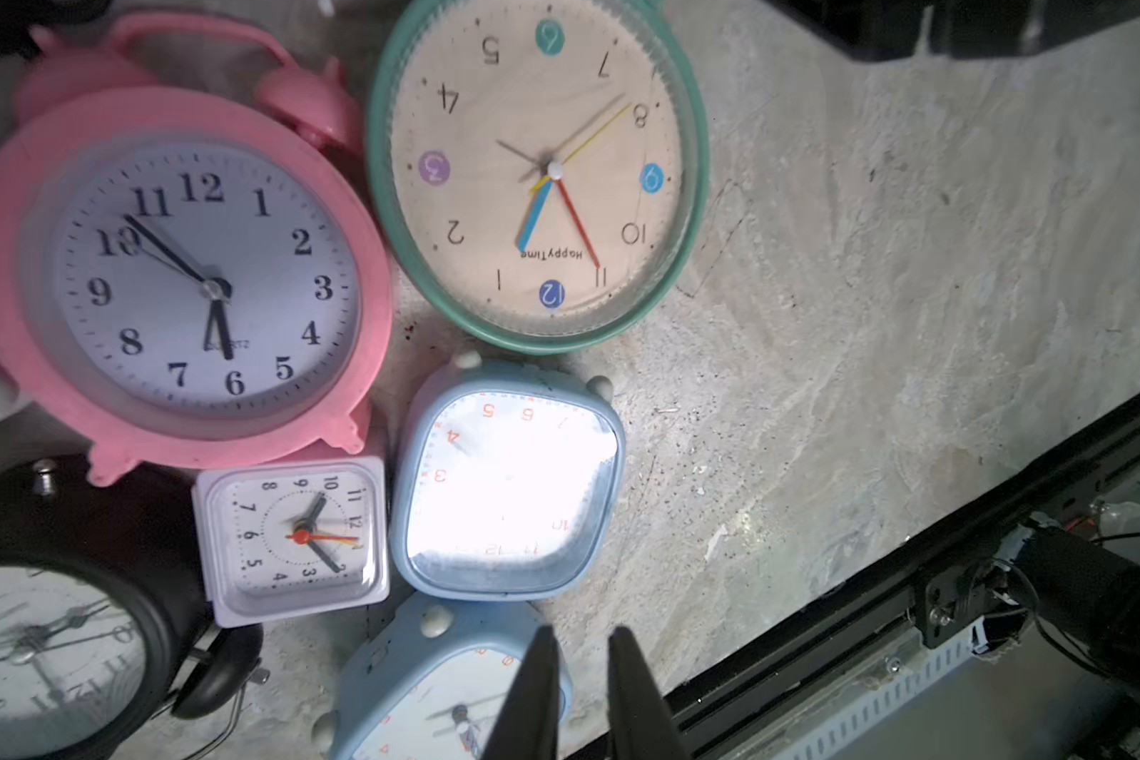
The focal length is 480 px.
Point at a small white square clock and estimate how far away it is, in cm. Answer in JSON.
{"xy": [289, 516], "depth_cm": 18.6}
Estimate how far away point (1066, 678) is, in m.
0.47
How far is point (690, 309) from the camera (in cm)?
24.6
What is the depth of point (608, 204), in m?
0.19
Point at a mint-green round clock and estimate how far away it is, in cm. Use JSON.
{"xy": [536, 115], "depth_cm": 17.5}
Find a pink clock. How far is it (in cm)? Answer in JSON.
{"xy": [175, 255], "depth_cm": 14.7}
